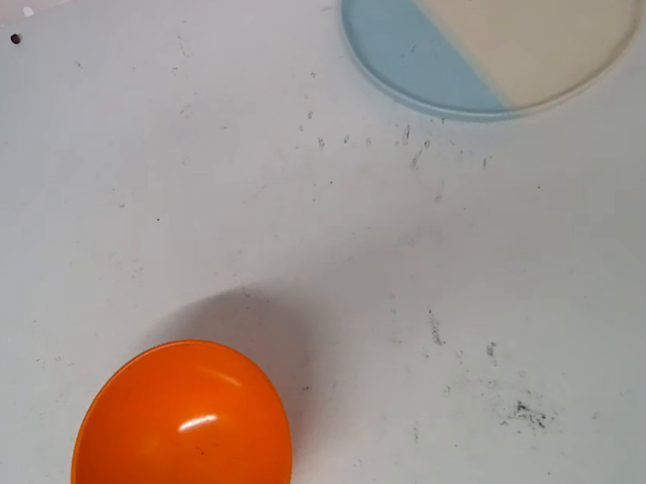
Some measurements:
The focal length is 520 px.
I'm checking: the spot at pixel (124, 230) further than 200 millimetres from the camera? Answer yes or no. Yes.
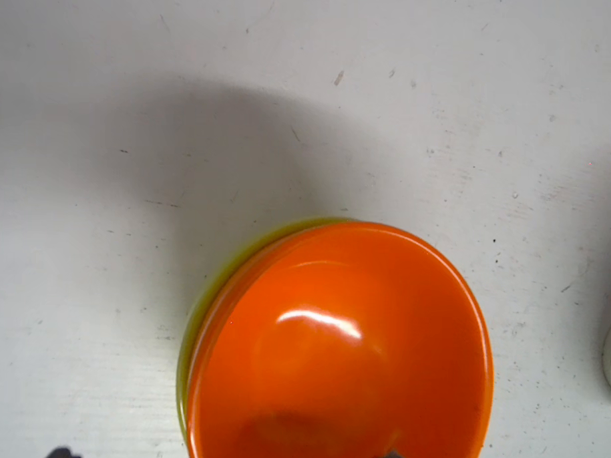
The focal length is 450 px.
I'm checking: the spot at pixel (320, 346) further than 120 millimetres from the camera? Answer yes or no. Yes.
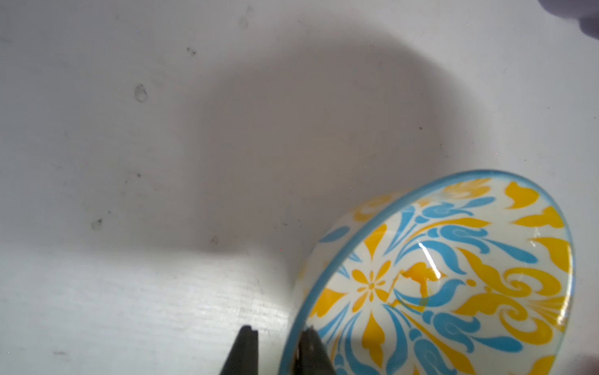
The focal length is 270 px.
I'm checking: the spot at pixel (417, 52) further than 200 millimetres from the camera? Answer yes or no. No.
